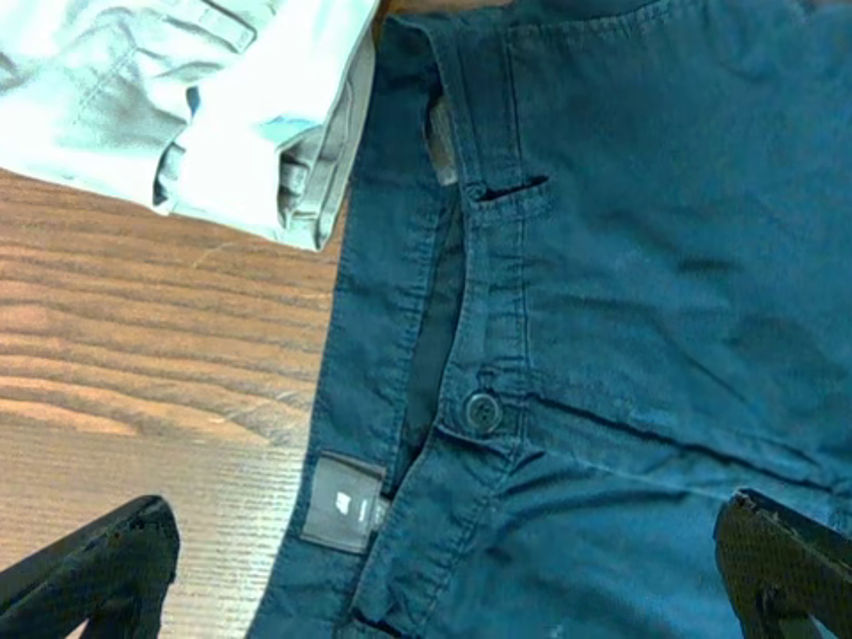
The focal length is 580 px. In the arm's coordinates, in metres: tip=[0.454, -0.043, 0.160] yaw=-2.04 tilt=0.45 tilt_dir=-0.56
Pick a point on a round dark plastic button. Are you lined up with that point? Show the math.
Round dark plastic button: pixel (481, 407)
Where the gripper would land: (428, 392)
Gap right in the image ~ 0.024 m
Gap up in the image ~ -0.007 m
Image right, in the arm's axes = (cos(yaw), sin(yaw)) = (cos(-2.04), sin(-2.04)) = (-0.452, -0.892)
Image up, in the arm's axes = (-sin(yaw), cos(yaw)) = (0.892, -0.452)
Move = gap right * image right + gap up * image up = 0.024 * (-0.452, -0.892) + (-0.007) * (0.892, -0.452) = (-0.017, -0.018) m
New position = tip + move = (0.454, -0.043) + (-0.017, -0.018) = (0.437, -0.061) m
Distance to move = sqrt((-0.017)**2 + (-0.018)**2) = 0.025 m
Lined up (within 0.02 m)? 0.025 >= 0.02, so no
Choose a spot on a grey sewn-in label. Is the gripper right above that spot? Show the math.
Grey sewn-in label: pixel (347, 512)
Where the gripper would land: (428, 392)
Gap right in the image ~ -0.037 m
Gap up in the image ~ -0.056 m
Image right, in the arm's axes = (cos(yaw), sin(yaw)) = (cos(-2.04), sin(-2.04)) = (-0.452, -0.892)
Image up, in the arm's axes = (-sin(yaw), cos(yaw)) = (0.892, -0.452)
Move = gap right * image right + gap up * image up = -0.037 * (-0.452, -0.892) + (-0.056) * (0.892, -0.452) = (-0.033, 0.058) m
New position = tip + move = (0.454, -0.043) + (-0.033, 0.058) = (0.421, 0.015) m
Distance to move = sqrt((-0.033)**2 + 0.058**2) = 0.067 m
Lined up (within 0.02 m)? 0.067 >= 0.02, so no
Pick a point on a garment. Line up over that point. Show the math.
Garment: pixel (670, 318)
Where the gripper would land: (428, 392)
Gap right in the image ~ 0.109 m
Gap up in the image ~ 0.034 m
Image right, in the arm's axes = (cos(yaw), sin(yaw)) = (cos(-2.04), sin(-2.04)) = (-0.452, -0.892)
Image up, in the arm's axes = (-sin(yaw), cos(yaw)) = (0.892, -0.452)
Move = gap right * image right + gap up * image up = 0.109 * (-0.452, -0.892) + 0.034 * (0.892, -0.452) = (-0.019, -0.113) m
New position = tip + move = (0.454, -0.043) + (-0.019, -0.113) = (0.435, -0.156) m
Distance to move = sqrt((-0.019)**2 + (-0.113)**2) = 0.115 m
Lined up before the move (within 0.02 m)? 0.115 >= 0.02, so no
